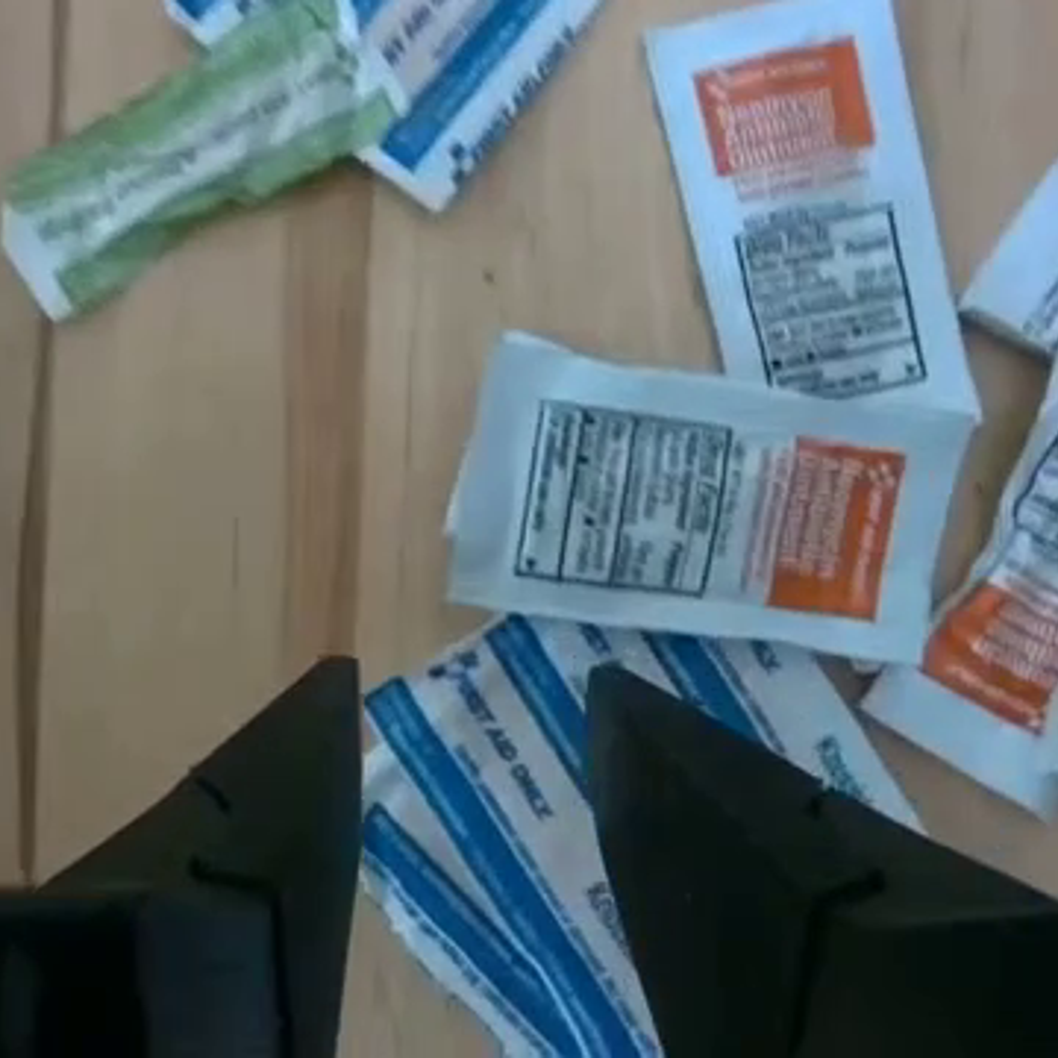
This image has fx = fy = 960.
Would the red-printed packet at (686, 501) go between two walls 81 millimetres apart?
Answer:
yes
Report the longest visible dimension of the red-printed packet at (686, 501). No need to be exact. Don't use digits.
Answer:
sixty-three millimetres
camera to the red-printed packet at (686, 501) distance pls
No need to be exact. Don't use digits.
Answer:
one hundred twenty-five millimetres
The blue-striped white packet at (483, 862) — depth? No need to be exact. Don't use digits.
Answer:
one hundred twenty-six millimetres
